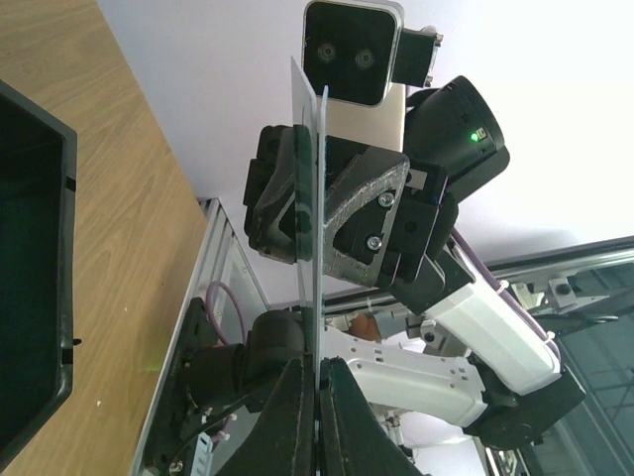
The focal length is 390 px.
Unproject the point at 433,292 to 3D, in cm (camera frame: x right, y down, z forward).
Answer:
(8.8, 3.7, 28.9)

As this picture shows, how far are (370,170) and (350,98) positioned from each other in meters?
0.05

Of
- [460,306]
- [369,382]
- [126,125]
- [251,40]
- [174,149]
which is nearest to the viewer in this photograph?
[460,306]

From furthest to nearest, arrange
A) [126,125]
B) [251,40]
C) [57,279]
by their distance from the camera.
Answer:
[251,40] > [126,125] > [57,279]

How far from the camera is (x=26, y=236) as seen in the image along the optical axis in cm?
19.7

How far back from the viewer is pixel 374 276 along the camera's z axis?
0.617ft

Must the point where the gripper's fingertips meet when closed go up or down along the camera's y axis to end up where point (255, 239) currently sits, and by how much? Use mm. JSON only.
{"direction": "up", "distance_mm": 35}

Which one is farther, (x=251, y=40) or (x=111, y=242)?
(x=251, y=40)

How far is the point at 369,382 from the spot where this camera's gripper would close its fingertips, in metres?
0.32

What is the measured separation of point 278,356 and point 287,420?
0.32 metres

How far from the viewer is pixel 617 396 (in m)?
3.26

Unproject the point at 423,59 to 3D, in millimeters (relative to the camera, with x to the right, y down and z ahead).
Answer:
(49, -82, 175)

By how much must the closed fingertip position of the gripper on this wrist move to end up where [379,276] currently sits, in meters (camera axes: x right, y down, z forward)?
(0.032, -0.017, 0.101)

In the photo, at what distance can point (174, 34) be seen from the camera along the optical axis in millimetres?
471

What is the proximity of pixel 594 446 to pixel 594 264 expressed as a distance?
133.35 inches

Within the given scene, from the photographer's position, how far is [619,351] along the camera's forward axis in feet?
11.23

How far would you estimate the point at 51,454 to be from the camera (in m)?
0.25

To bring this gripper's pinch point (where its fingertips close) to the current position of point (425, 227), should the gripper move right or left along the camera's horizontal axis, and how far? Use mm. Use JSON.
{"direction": "right", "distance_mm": 56}

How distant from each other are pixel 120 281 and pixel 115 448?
13.9 cm

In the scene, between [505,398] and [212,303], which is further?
[212,303]

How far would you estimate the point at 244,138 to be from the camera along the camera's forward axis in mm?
564

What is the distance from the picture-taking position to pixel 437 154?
246mm

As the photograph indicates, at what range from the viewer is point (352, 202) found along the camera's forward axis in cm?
14.4

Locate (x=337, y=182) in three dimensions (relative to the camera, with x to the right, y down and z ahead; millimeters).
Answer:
(8, -23, 150)

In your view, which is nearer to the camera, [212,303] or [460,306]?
[460,306]

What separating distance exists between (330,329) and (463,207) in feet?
1.22

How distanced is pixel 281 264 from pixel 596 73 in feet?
1.83
